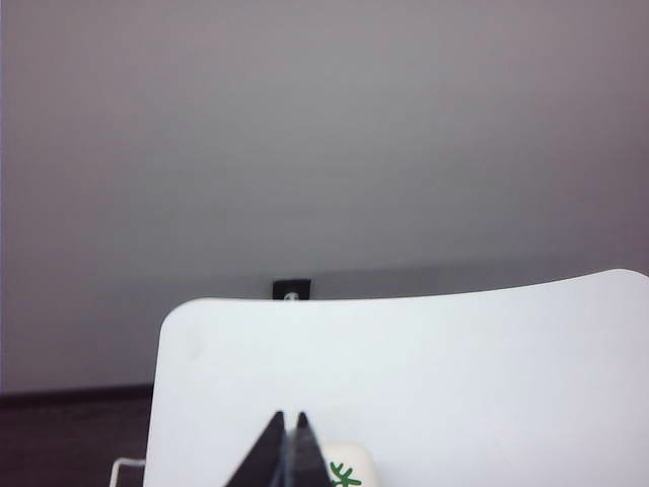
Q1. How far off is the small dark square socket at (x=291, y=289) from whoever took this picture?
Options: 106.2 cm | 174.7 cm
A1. 106.2 cm

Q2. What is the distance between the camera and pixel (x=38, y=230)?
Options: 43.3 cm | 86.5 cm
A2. 86.5 cm

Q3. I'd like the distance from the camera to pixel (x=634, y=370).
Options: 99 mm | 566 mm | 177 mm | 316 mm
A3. 566 mm

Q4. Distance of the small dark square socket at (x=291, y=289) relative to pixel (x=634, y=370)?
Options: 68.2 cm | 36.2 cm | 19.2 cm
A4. 68.2 cm

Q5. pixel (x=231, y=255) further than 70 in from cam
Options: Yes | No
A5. No

